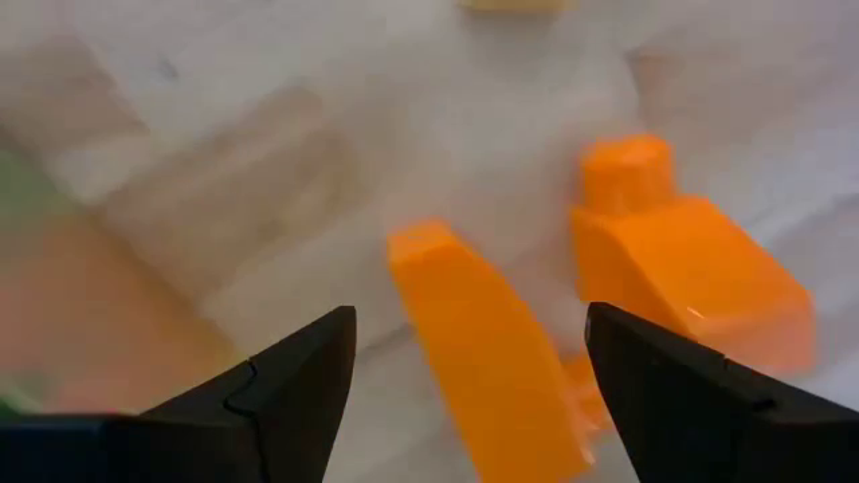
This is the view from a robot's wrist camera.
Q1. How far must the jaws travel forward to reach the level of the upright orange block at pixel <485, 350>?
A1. 0.4 in more.

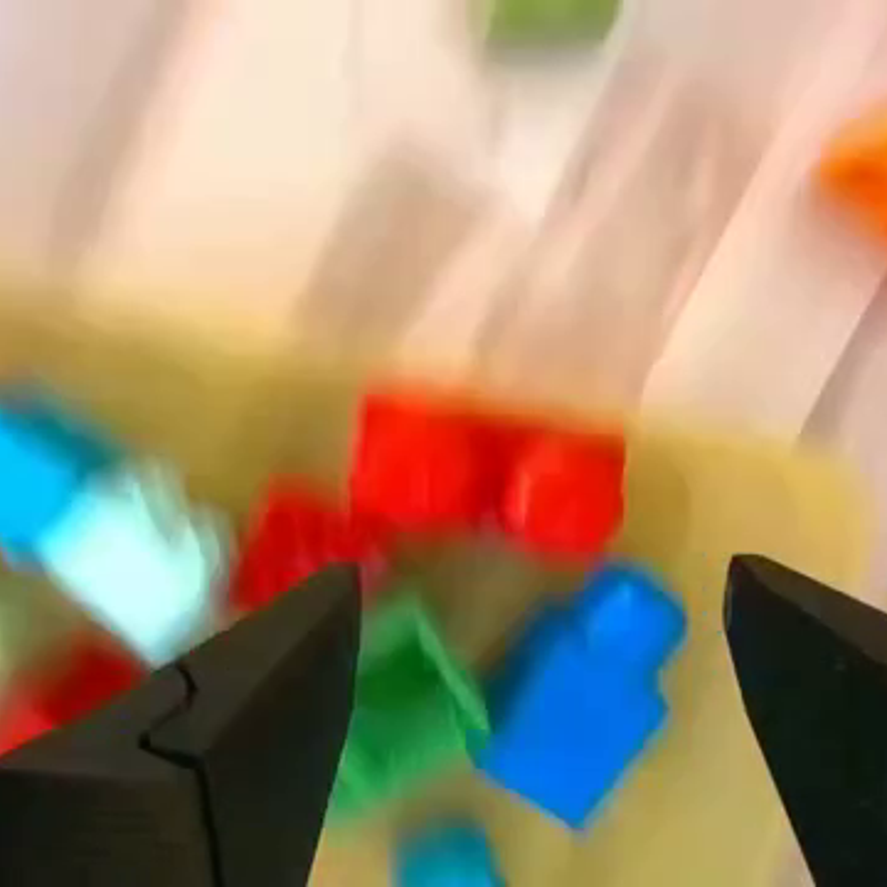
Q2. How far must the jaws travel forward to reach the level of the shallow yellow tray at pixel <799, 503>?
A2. 3.9 in more.

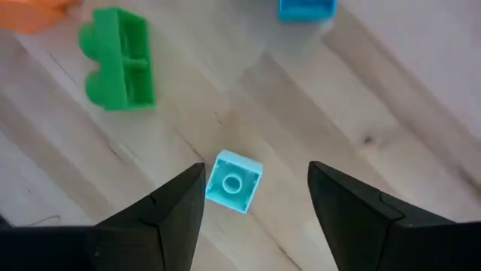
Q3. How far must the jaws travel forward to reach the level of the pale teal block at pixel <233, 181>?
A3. 1.8 in more.

